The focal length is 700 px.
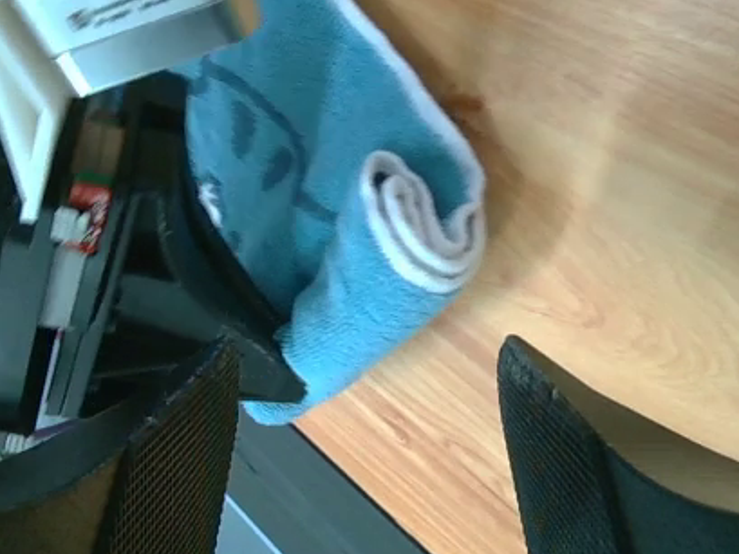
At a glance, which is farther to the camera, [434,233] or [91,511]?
[434,233]

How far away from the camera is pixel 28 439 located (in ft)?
0.644

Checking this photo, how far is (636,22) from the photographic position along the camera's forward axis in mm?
148

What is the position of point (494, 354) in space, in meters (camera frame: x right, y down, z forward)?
(0.040, 0.025, 0.225)

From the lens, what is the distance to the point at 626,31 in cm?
15.0

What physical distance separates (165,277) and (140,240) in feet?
0.059

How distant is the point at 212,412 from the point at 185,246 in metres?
0.078

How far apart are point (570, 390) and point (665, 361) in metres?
0.084

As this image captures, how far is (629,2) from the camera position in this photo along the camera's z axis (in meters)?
0.147

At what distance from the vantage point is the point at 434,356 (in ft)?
0.815

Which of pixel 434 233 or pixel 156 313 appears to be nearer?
pixel 434 233

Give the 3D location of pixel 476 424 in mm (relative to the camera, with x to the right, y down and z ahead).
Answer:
(38, 52, 248)

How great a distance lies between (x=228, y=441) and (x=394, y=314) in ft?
0.247

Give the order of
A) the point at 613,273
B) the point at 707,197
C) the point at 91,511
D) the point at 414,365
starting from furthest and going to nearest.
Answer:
1. the point at 414,365
2. the point at 613,273
3. the point at 707,197
4. the point at 91,511

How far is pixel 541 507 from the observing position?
0.115 meters

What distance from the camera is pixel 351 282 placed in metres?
0.204

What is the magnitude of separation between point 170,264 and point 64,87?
0.192ft

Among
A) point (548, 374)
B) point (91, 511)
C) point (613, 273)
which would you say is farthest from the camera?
point (613, 273)

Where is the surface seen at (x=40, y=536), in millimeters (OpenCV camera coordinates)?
(-29, 23, 62)

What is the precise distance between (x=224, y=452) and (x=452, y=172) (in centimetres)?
9.6

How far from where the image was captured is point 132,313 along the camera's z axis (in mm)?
208

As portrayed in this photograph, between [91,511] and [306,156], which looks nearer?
[91,511]

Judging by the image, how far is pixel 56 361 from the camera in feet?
0.645
